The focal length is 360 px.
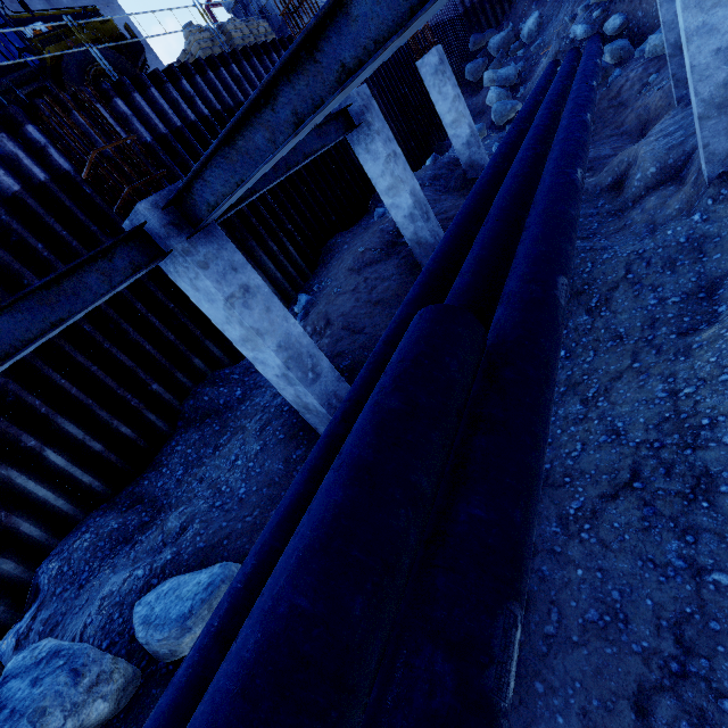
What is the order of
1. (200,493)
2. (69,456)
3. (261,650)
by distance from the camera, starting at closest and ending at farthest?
(261,650), (200,493), (69,456)

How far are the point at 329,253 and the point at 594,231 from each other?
7144 mm

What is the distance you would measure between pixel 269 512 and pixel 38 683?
265 cm

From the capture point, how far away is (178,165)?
29.1ft

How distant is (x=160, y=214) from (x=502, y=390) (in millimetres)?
3852

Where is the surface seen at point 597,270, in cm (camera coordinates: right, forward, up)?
(407, 634, 163)

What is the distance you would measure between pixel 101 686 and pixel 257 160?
5196mm

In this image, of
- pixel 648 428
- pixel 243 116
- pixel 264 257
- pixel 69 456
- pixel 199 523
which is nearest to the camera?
pixel 243 116

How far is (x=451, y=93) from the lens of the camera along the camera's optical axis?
10281mm

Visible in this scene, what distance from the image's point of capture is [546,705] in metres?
2.68

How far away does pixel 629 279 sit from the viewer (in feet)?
19.2

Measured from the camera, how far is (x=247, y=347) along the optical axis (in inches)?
190

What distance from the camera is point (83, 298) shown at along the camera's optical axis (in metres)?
3.50

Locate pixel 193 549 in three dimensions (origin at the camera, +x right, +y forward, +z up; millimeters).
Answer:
(-2341, 5012, -2561)

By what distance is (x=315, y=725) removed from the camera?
1.42 meters

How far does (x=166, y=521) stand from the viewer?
5605 millimetres

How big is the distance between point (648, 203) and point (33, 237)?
1138 cm

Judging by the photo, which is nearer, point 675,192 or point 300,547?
point 300,547

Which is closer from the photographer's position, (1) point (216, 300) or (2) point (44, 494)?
(1) point (216, 300)

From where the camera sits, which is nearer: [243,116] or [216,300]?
[243,116]

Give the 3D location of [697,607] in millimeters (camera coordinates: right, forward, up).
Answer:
(2504, 2730, -1830)

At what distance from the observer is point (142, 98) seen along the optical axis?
8484 millimetres

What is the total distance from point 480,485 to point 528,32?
2860 centimetres
